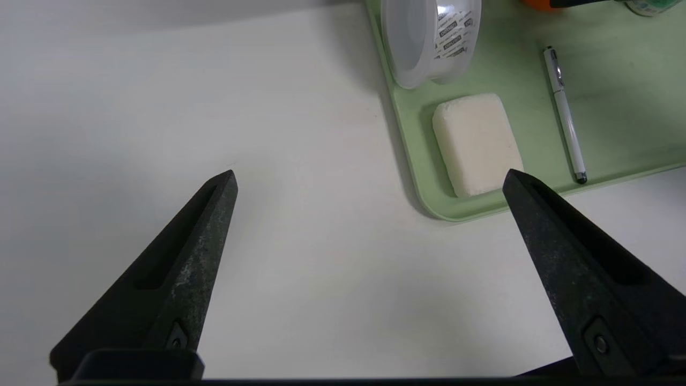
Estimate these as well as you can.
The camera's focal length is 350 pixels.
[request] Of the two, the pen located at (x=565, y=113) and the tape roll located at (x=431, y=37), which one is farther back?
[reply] the pen
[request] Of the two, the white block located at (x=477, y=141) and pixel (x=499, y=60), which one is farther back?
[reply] pixel (x=499, y=60)
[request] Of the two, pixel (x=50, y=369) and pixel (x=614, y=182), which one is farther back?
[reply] pixel (x=614, y=182)
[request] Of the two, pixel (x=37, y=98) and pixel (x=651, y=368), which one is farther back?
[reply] pixel (x=37, y=98)
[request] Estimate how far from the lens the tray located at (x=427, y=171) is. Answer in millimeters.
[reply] approximately 313 millimeters
